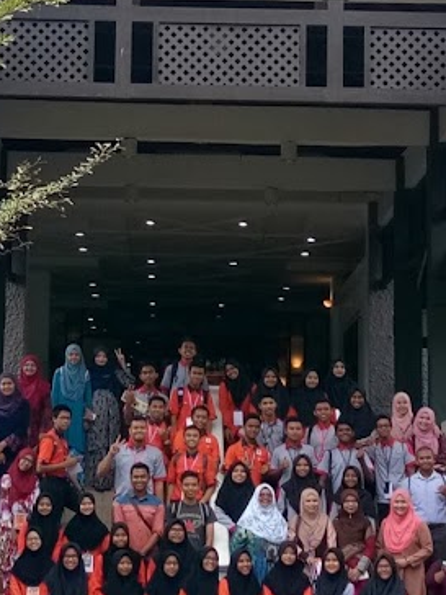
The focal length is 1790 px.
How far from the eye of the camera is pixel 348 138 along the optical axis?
18.5 metres

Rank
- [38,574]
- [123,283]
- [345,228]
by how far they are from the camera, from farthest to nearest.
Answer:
1. [123,283]
2. [345,228]
3. [38,574]

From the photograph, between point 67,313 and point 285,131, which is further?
point 67,313

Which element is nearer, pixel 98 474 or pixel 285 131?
pixel 98 474

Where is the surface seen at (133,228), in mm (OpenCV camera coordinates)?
(-1120, -866, 22365)

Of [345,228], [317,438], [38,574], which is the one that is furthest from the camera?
[345,228]

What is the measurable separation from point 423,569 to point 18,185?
15.2 ft

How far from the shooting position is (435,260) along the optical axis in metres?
18.4

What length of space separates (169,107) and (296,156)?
2.18m

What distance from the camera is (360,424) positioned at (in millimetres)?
15265

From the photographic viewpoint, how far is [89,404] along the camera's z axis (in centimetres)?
1571

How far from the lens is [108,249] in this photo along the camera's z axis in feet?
78.1

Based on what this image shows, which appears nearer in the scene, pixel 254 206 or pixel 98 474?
pixel 98 474

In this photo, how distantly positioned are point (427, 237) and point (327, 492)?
490cm

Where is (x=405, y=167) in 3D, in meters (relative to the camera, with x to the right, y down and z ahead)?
(2.02, -1.44, 19.85)

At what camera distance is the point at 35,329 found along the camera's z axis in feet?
77.1

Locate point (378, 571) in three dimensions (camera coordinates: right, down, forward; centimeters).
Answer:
(108, 190, 1252)

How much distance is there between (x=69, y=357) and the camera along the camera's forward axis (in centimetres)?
1574

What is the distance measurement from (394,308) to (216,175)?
2495 mm

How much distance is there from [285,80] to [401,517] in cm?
342

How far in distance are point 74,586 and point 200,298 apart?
53.9 feet

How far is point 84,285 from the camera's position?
87.6ft

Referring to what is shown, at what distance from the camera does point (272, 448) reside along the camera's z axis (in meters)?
14.9
